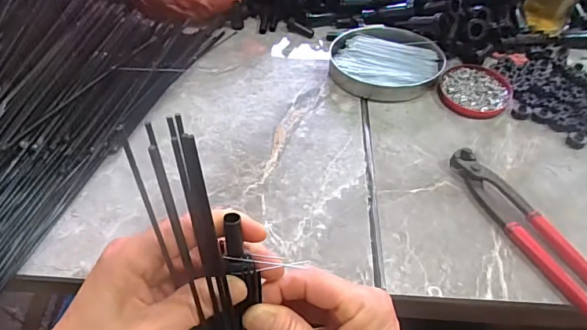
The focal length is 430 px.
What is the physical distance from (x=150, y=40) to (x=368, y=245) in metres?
0.351

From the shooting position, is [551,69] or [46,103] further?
[551,69]

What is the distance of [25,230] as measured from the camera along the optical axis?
0.389m

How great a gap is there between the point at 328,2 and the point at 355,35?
2.66 inches

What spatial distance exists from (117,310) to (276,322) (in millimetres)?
90

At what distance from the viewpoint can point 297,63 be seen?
1.878ft

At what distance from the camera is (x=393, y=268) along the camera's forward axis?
0.397 m

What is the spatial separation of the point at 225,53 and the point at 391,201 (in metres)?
0.293

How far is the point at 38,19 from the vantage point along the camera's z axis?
0.489m

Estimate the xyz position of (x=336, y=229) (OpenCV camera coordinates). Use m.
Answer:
(0.041, 0.063, 0.421)

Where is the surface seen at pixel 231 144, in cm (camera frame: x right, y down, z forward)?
(-6.9, -2.2, 47.9)

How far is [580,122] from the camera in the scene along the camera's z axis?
0.502m

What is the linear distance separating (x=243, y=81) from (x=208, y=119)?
7.5 cm

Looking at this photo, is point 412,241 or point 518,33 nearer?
point 412,241

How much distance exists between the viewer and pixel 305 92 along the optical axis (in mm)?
536

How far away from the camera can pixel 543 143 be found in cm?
49.5

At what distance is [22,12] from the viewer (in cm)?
48.6

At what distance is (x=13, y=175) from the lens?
40.3cm

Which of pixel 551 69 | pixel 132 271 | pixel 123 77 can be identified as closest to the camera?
pixel 132 271

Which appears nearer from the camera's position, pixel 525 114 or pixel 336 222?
pixel 336 222

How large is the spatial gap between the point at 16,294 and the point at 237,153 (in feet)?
0.820

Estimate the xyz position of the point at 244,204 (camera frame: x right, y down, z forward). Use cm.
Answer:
(-5.0, 4.0, 43.2)

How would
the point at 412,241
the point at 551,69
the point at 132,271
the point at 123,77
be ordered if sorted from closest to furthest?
the point at 132,271, the point at 412,241, the point at 123,77, the point at 551,69
